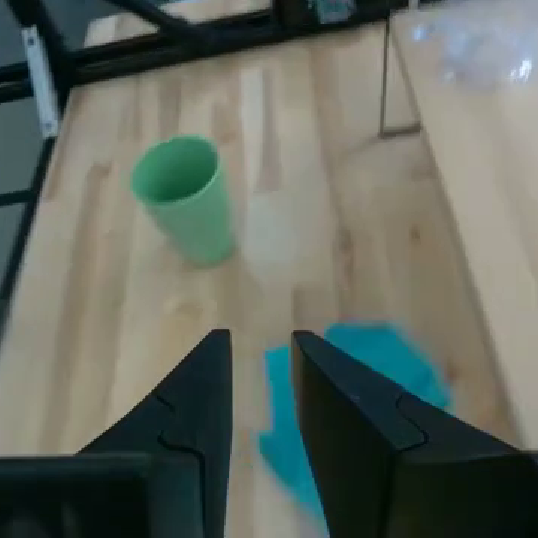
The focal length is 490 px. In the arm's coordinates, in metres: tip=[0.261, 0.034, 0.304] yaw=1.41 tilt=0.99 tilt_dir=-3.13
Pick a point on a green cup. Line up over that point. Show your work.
Green cup: at (177, 172)
Spot straight below the gripper: (342, 526)
Offset right in the image ≈ -0.117 m
Offset up in the image ≈ 0.303 m
Image right, in the arm's axes = (cos(yaw), sin(yaw)) = (cos(1.41), sin(1.41)) = (0.160, 0.987)
Image up, in the arm's axes = (-sin(yaw), cos(yaw)) = (-0.987, 0.160)
Move = offset right × image right + offset up × image up = -0.117 × (0.160, 0.987) + 0.303 × (-0.987, 0.160) = (-0.318, -0.067) m
Target = tip + move = (0.261, 0.034) + (-0.318, -0.067) = (-0.057, -0.033) m
Distance to move = √((-0.318)² + (-0.067)²) = 0.325 m
Lined up already (within 0.02 m)? 0.325 ≥ 0.02, so no
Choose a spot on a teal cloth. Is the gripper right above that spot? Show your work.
Teal cloth: at (372, 342)
Spot straight below the gripper: (342, 526)
Offset right in the image ≈ 0.042 m
Offset up in the image ≈ 0.124 m
Image right, in the arm's axes = (cos(yaw), sin(yaw)) = (cos(1.41), sin(1.41)) = (0.160, 0.987)
Image up, in the arm's axes = (-sin(yaw), cos(yaw)) = (-0.987, 0.160)
Move = offset right × image right + offset up × image up = 0.042 × (0.160, 0.987) + 0.124 × (-0.987, 0.160) = (-0.116, 0.061) m
Target = tip + move = (0.261, 0.034) + (-0.116, 0.061) = (0.145, 0.095) m
Distance to move = √((-0.116)² + 0.061²) = 0.131 m
Lined up (within 0.02 m)? 0.131 ≥ 0.02, so no
